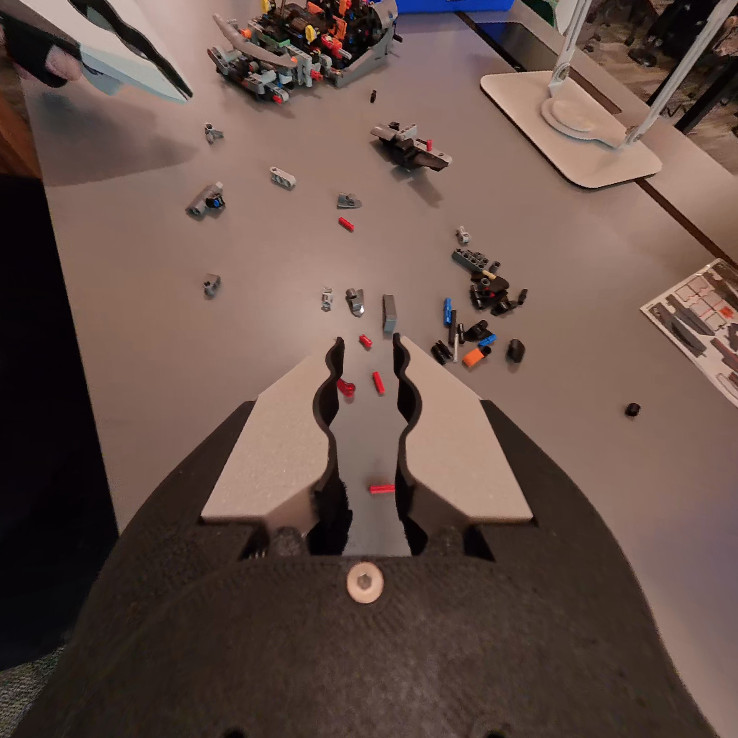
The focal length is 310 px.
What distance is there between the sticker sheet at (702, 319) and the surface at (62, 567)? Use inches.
23.6 inches
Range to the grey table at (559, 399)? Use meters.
0.237 meters
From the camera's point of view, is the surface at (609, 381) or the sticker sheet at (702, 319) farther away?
the sticker sheet at (702, 319)
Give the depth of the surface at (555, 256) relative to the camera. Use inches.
11.9 inches
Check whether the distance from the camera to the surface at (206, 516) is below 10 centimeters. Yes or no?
yes
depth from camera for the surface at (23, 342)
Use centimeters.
21.0 centimeters
